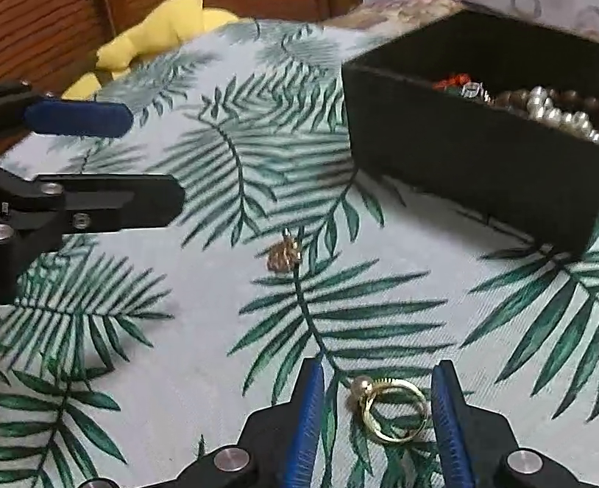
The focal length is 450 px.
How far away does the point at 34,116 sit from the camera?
184 millimetres

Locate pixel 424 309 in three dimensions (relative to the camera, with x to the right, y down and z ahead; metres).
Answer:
(0.046, 0.025, 0.163)

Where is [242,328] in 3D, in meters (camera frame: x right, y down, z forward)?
(-0.022, 0.032, 0.173)

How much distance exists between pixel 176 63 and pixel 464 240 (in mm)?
348

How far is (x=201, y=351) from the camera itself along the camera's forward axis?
0.17 meters

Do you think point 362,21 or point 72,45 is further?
point 362,21

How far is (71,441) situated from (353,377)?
0.369ft

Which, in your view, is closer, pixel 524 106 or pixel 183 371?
pixel 183 371

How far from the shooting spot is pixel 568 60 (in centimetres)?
22.1

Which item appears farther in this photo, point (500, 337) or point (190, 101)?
point (190, 101)

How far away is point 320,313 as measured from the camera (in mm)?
171

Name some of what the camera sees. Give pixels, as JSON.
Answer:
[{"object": "ring", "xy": [391, 411]}]

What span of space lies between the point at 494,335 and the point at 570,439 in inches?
1.87

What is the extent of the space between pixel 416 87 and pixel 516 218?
0.232 ft

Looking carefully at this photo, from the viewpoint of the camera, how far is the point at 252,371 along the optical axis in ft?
0.52

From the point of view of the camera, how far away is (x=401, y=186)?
21.8 centimetres

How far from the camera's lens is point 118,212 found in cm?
13.6

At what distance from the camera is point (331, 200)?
8.58 inches
